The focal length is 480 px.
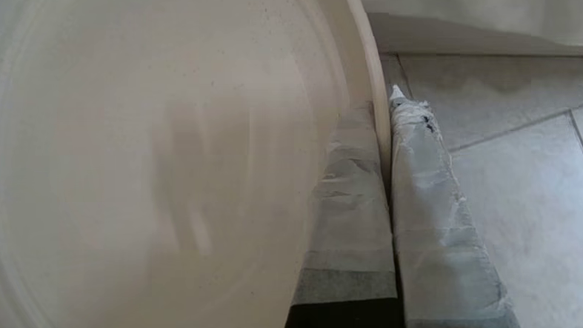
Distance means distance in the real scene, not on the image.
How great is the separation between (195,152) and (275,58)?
0.05m

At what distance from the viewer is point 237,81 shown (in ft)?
0.55

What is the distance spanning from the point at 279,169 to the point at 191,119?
40 mm

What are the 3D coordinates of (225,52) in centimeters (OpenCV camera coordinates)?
(-2.3, -3.9, 16.9)

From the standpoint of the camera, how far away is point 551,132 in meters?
0.58

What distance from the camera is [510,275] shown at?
600mm

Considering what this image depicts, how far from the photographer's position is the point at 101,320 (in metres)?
0.19

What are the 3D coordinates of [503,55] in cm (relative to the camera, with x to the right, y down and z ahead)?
(28.1, -14.4, 59.8)

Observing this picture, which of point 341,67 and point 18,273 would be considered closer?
point 341,67

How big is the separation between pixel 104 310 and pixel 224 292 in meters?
0.05

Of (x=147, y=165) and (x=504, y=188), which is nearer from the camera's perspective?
(x=147, y=165)

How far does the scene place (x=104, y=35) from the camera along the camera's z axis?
0.613 ft

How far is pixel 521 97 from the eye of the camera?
591mm

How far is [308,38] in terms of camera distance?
0.15 m

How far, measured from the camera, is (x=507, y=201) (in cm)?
60.1

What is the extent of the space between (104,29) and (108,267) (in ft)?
0.30

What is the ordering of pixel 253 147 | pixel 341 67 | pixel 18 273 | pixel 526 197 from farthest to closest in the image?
pixel 526 197 → pixel 18 273 → pixel 253 147 → pixel 341 67

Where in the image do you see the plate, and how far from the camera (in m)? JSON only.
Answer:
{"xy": [127, 145], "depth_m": 0.190}
